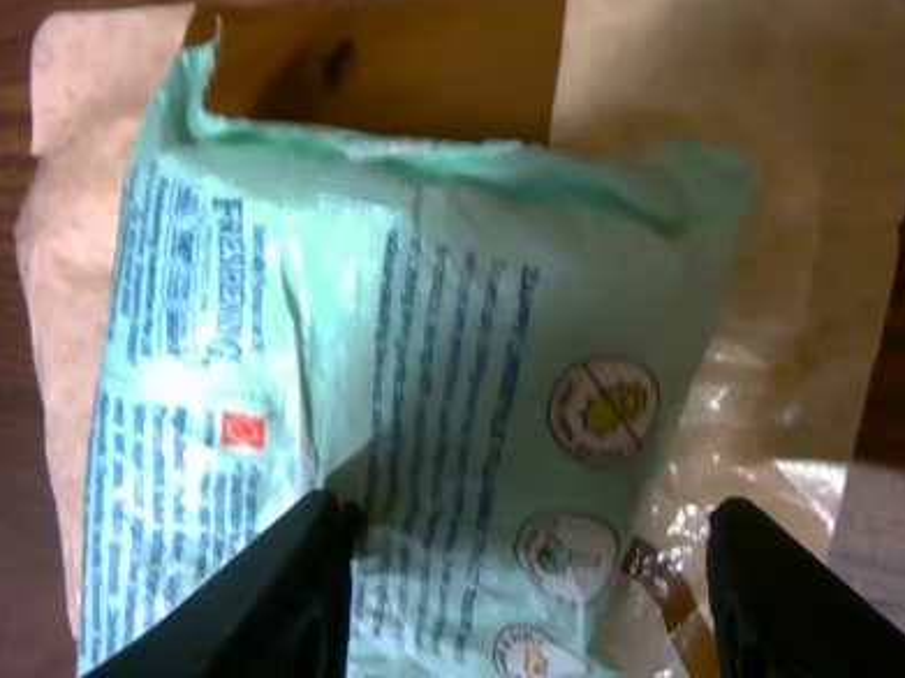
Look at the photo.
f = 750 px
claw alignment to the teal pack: left 0.014 meters; up 0.031 meters
